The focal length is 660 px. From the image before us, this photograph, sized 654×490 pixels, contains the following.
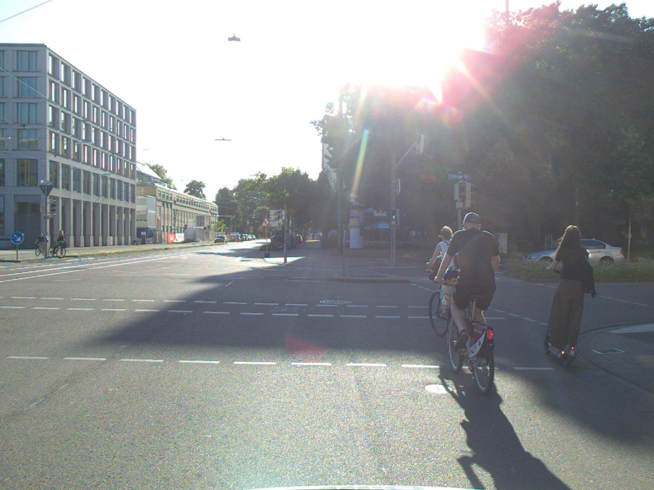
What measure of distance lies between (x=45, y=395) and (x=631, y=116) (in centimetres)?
4227

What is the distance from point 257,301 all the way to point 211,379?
8.10m

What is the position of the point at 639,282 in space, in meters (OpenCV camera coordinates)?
(9.61, 1.11, 20.16)

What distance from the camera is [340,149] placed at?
4442 cm

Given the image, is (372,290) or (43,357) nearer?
(43,357)

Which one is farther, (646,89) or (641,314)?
(646,89)

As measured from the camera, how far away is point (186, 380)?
7.08 meters

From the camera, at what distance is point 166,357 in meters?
8.40

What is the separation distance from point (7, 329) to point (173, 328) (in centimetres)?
254

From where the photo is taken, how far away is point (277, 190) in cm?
7356

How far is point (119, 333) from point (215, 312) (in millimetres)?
3135

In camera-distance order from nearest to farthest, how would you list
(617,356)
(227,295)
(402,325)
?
(617,356)
(402,325)
(227,295)

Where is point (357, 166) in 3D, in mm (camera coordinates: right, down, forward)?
(2023, -4975, 43798)

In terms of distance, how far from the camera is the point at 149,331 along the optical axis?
1051 cm

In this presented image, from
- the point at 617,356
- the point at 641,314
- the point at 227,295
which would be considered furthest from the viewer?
the point at 227,295

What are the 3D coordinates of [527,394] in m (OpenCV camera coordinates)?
(2.06, 1.46, 6.73)

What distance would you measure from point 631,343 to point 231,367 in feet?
19.4

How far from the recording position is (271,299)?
15844 mm

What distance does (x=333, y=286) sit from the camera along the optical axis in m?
19.6

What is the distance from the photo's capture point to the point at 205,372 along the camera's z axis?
759 centimetres

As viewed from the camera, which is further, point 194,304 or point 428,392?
point 194,304

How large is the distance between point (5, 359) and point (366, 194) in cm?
3560

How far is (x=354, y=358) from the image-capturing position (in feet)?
28.2
